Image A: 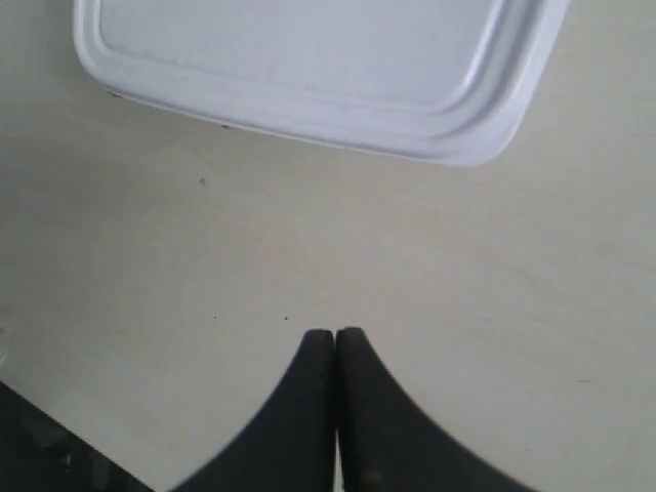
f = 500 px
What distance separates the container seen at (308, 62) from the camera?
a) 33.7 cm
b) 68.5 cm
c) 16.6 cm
c)
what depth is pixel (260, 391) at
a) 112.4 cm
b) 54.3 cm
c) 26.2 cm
c)
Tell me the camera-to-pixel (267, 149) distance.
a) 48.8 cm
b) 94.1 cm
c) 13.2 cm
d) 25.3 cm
d)
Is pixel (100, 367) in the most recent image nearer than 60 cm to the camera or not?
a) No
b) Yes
b)
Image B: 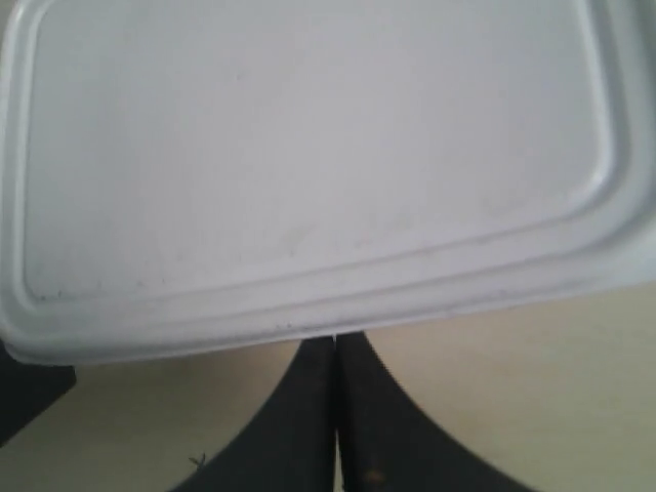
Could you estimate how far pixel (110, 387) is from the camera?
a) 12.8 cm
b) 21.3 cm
b)
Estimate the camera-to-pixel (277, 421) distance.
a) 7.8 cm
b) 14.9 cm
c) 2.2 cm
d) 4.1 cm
a)
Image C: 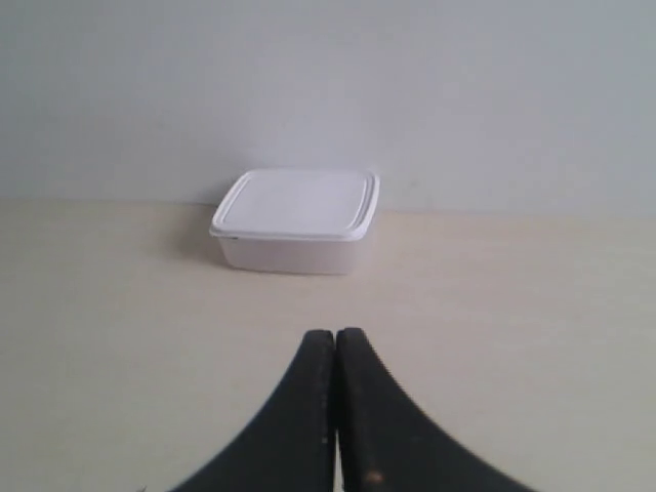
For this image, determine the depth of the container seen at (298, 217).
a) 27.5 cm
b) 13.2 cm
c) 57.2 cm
c)
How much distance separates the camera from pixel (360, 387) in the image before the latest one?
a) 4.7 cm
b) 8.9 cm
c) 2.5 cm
b)
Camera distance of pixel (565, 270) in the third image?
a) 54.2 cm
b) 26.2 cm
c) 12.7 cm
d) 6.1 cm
a)
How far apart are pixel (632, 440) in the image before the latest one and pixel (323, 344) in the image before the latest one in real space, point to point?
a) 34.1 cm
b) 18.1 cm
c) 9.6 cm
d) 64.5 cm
c)
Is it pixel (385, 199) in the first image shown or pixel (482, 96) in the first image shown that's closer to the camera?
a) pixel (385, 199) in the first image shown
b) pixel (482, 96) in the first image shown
b)
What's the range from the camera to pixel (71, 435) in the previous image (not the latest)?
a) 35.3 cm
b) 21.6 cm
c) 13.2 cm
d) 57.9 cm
b)
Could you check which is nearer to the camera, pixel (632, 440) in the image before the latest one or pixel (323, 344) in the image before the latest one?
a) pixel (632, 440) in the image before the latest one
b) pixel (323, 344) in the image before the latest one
b)
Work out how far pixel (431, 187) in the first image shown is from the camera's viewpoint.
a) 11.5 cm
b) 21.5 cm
b)
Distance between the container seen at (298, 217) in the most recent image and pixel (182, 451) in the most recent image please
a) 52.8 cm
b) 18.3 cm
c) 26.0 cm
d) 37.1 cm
c)
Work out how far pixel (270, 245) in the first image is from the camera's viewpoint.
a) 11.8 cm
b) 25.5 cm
b)
